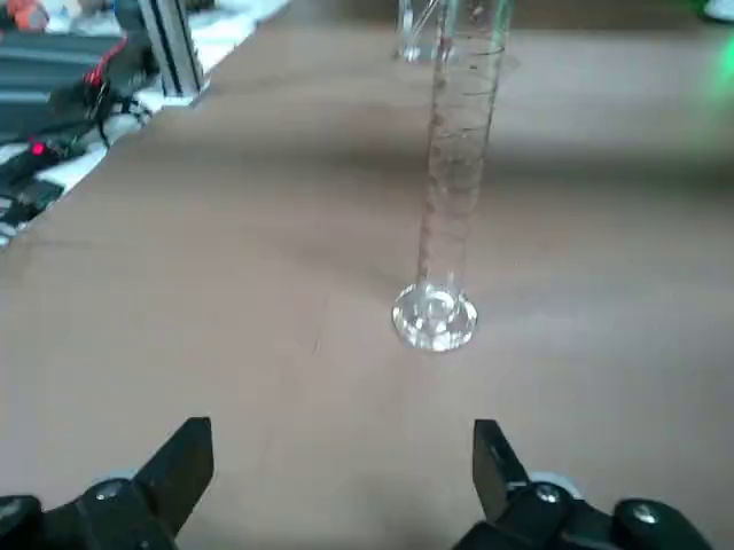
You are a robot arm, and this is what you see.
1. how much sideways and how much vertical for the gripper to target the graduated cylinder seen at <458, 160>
right 2 in / up 4 in
